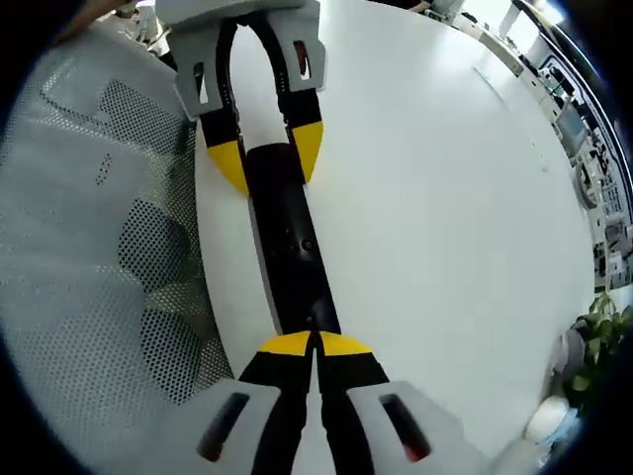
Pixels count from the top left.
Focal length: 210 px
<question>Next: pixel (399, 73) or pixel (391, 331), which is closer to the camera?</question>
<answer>Between pixel (399, 73) and pixel (391, 331), the one more in the foreground is pixel (391, 331).</answer>
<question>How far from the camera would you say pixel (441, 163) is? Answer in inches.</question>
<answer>As far as I can tell, pixel (441, 163) is 7 in from the camera.</answer>
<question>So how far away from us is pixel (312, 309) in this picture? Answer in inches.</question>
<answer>Pixel (312, 309) has a depth from the camera of 5 in.</answer>
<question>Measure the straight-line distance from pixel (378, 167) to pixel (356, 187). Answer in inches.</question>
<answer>The distance from pixel (378, 167) to pixel (356, 187) is 1 in.</answer>
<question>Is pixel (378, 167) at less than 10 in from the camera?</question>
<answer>Yep</answer>
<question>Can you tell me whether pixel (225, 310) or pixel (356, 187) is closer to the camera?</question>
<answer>When pixel (225, 310) and pixel (356, 187) are compared by distance to the camera, the closer is pixel (225, 310).</answer>
